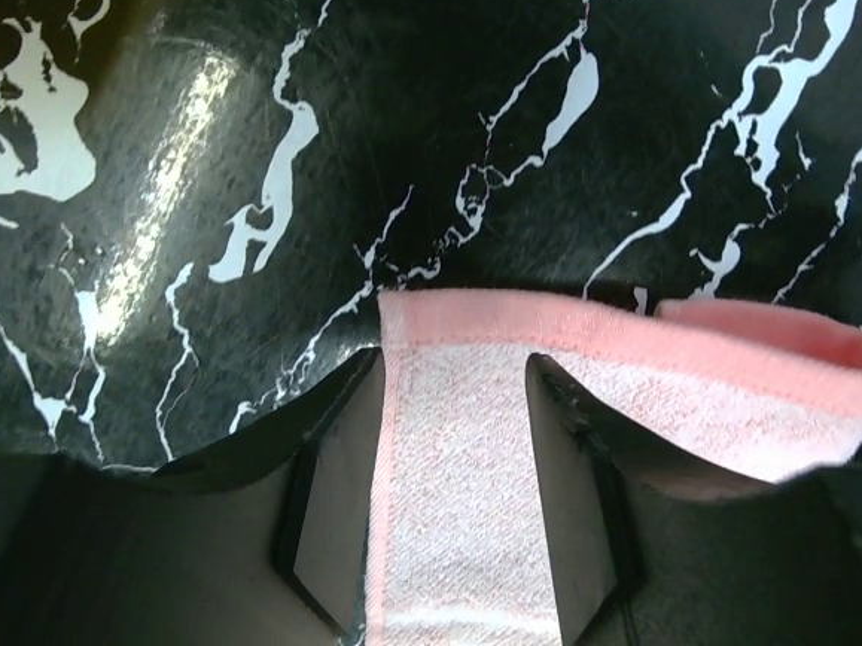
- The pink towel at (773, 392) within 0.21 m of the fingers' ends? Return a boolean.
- true
